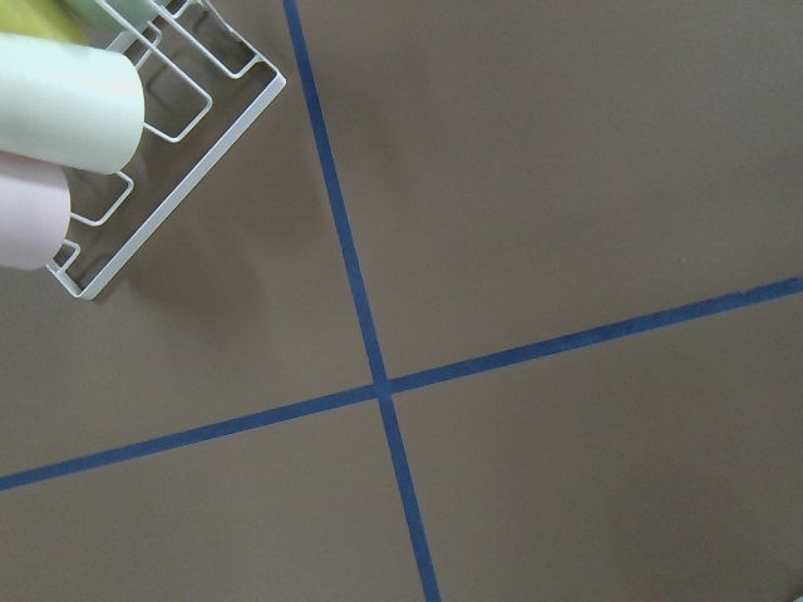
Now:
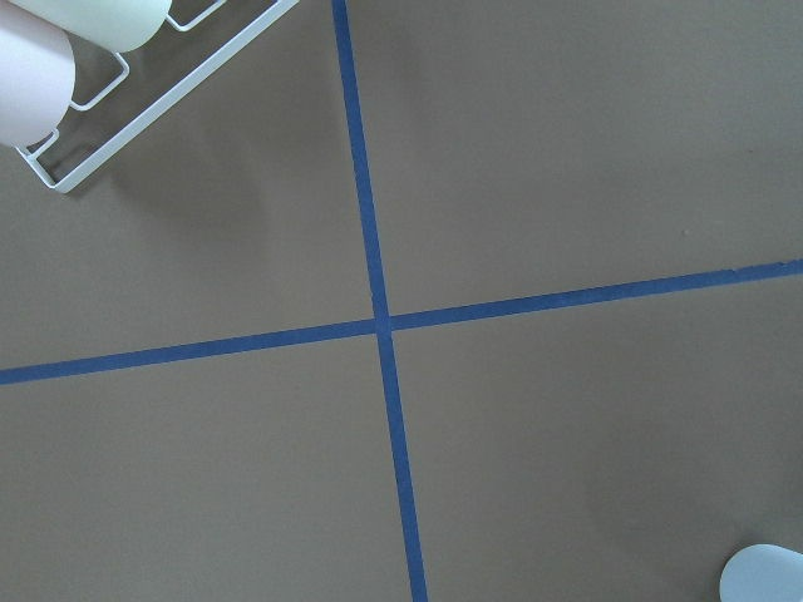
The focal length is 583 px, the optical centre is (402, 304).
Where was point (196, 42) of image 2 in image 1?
[188, 149]
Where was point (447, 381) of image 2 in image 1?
[451, 440]
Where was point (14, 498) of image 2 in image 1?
[66, 586]
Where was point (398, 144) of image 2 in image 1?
[379, 213]
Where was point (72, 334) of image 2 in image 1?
[105, 427]
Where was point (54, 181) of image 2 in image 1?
[81, 289]
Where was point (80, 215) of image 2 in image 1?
[105, 317]
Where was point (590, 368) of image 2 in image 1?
[598, 412]
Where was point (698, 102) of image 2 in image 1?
[675, 124]
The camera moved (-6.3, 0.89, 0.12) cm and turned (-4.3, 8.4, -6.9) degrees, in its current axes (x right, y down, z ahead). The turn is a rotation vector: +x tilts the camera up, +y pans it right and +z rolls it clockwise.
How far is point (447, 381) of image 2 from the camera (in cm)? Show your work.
In image 1: (451, 440)
Lens distortion: small
Without the rotation = (451, 440) rotated by (4.3, -8.4, 6.9) degrees = (352, 394)
Parallax in x = 352 − 447 = -95 px
Pixels from centre = 352 − 402 = -50 px
Depth = (focal length × move right − pixels from centre × move ahead) / parallax = (583 × (-6.3) − (-50) × 0.12) / (-95) = (-3672.9 − (-6)) / (-95) = -3666.9 / (-95) = 38.6 cm
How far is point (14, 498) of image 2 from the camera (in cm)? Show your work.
In image 1: (66, 586)
Lens distortion: small
Without the rotation = (66, 586) rotated by (4.3, -8.4, 6.9) degrees = (-78, 510)
Parallax in x = -78 − 14 = -92 px
Pixels from centre = -78 − 402 = -480 px
Depth = (focal length × move right − pixels from centre × move ahead) / parallax = (583 × (-6.3) − (-480) × 0.12) / (-92) = (-3672.9 − (-57.6)) / (-92) = -3615.3 / (-92) = 39.3 cm
